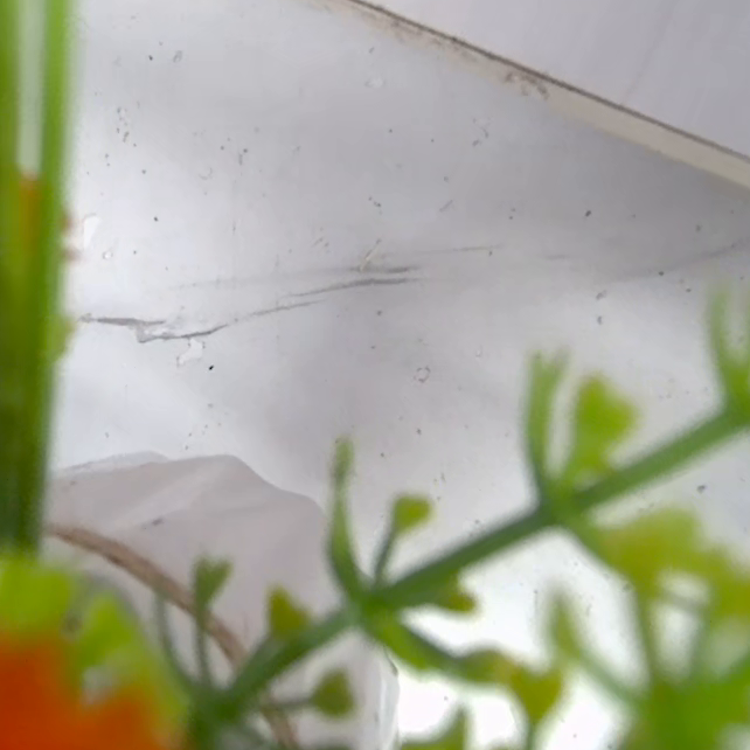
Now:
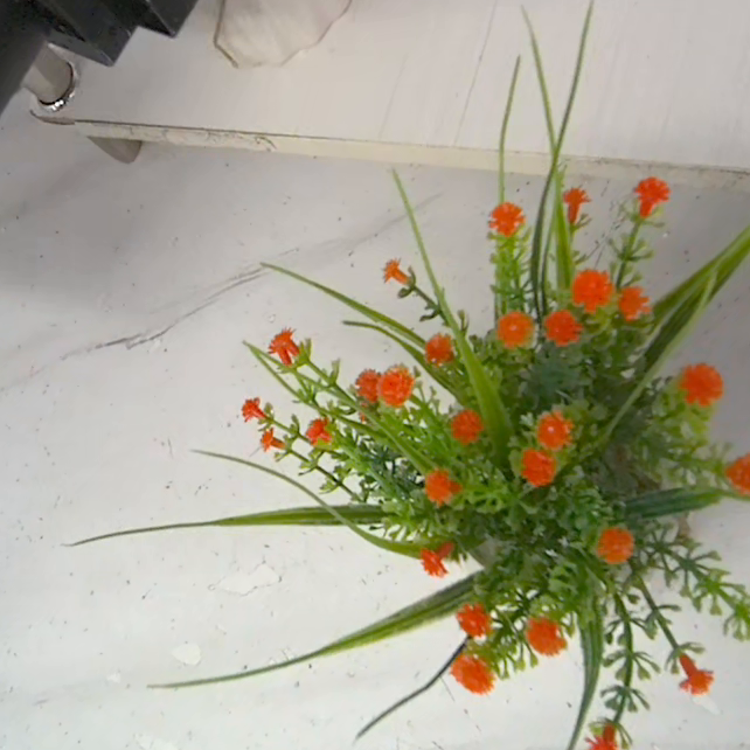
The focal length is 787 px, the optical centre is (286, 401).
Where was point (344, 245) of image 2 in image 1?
[588, 274]
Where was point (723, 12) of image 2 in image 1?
out of view
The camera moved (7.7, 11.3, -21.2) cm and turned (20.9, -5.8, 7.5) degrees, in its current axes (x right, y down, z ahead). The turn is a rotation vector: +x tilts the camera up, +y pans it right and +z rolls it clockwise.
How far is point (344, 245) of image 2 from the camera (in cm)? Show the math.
Match in image 1: (588, 274)
Lens distortion: small, but non-square pixels can throw off triangulation
Depth by eye ~ 42.5 cm
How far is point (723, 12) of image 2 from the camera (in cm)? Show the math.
Match in image 1: out of view, so can't triangulate
Depth by eye ~ 30.0 cm
